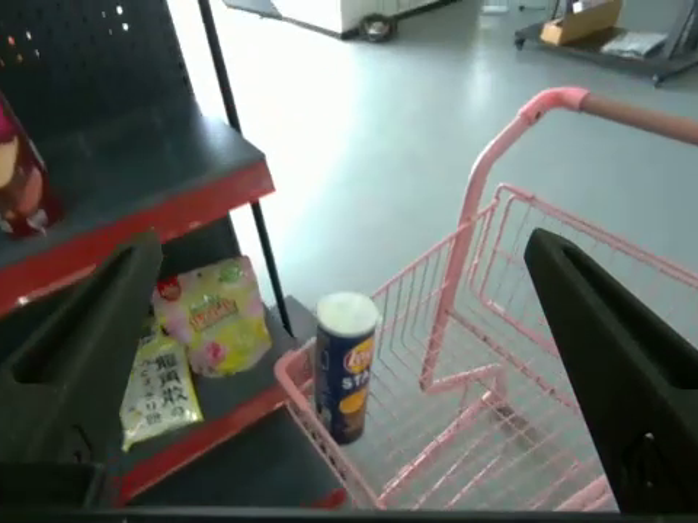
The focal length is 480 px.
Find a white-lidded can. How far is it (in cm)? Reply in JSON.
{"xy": [343, 363], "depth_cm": 52.8}
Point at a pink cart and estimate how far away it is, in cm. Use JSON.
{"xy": [656, 124], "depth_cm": 58.2}
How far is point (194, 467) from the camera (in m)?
1.14
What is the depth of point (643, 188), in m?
1.91
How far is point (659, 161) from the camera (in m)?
2.02
